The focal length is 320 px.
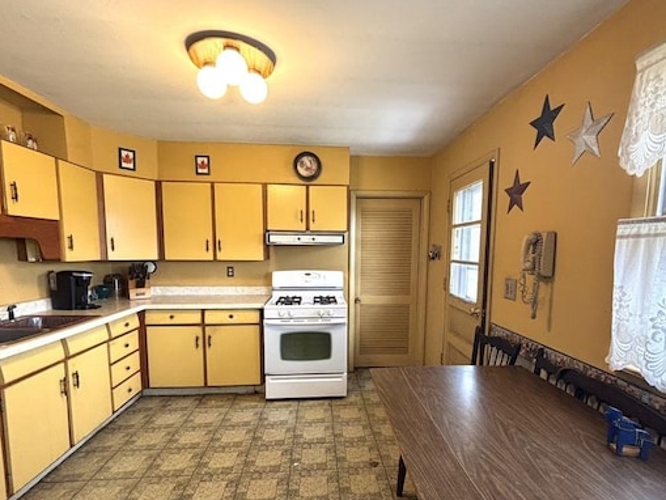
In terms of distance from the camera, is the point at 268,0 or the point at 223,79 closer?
the point at 268,0

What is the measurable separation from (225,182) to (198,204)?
353 millimetres

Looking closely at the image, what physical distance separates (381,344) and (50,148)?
3.56 meters

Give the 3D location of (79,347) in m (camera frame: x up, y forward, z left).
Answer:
(-0.67, 2.19, 1.72)

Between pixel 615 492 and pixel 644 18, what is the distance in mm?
1638

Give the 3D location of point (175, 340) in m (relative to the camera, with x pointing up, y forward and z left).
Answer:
(-0.86, 3.00, 1.47)

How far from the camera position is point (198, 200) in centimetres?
327

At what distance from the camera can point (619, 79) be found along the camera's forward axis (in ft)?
4.39

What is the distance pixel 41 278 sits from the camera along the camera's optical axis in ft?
8.57

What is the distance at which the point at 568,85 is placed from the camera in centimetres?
162

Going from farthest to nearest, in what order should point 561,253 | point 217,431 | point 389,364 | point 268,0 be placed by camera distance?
point 389,364 → point 217,431 → point 561,253 → point 268,0

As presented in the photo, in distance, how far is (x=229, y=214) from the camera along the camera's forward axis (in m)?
3.29

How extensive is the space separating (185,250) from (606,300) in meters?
3.30

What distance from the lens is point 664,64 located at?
3.59 feet

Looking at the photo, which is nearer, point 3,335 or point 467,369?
point 467,369

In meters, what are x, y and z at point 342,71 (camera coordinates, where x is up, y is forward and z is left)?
(1.01, 1.88, -0.05)

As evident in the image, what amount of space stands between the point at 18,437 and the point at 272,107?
2.52m

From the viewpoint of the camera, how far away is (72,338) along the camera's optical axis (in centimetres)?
214

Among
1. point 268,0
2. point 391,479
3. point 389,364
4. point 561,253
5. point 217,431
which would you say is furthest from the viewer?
point 389,364

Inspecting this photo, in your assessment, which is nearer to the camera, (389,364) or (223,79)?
(223,79)

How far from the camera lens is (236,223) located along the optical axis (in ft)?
10.8

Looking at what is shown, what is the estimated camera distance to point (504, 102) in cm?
219

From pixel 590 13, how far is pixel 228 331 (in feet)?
10.5
